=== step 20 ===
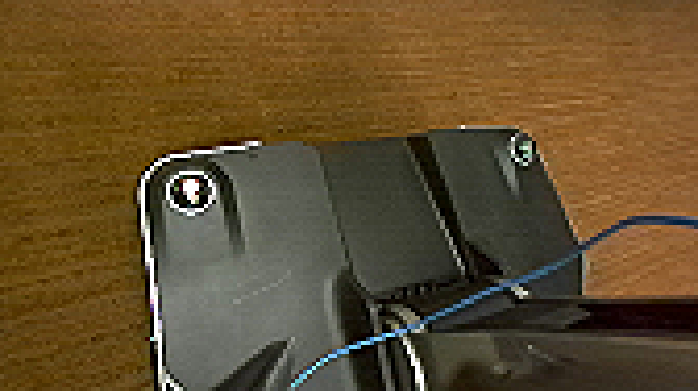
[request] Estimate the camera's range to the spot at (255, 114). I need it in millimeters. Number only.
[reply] 672
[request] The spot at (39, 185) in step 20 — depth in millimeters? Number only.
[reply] 632
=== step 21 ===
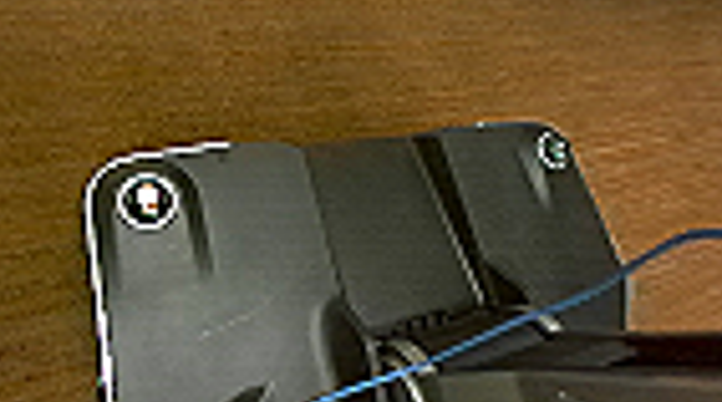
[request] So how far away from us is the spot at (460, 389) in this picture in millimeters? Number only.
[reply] 355
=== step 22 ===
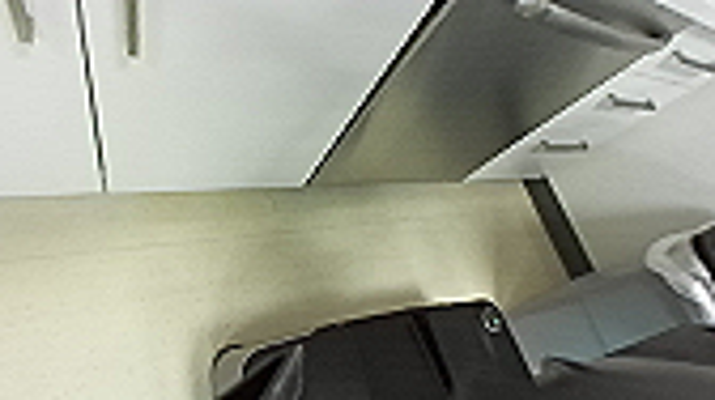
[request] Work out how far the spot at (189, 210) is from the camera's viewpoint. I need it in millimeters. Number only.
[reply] 1008
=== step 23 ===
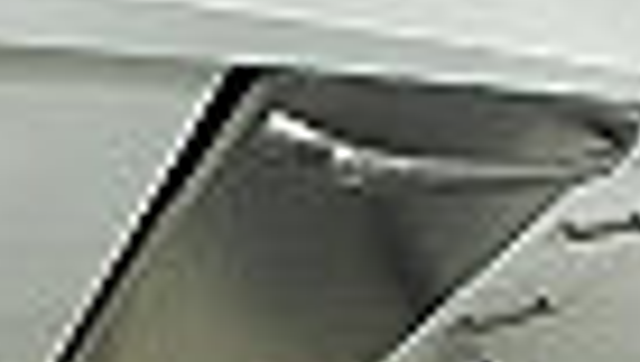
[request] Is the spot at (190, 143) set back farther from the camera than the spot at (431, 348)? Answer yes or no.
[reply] no
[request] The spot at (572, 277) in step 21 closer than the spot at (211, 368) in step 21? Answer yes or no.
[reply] no
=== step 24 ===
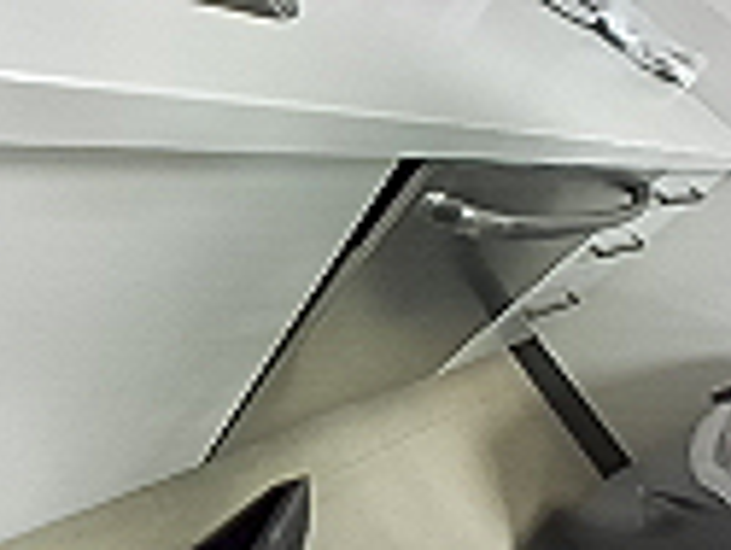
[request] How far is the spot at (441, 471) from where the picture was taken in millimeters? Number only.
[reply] 1338
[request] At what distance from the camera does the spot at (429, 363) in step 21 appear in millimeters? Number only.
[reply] 374
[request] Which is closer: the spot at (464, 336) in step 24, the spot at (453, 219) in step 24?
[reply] spot at (453, 219) in step 24
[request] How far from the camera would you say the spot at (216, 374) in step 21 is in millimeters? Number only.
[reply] 413
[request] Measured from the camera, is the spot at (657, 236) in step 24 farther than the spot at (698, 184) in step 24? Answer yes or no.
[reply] yes
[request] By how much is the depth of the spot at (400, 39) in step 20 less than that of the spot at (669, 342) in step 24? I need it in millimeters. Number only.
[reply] 502
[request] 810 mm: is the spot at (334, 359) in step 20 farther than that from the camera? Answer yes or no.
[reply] no
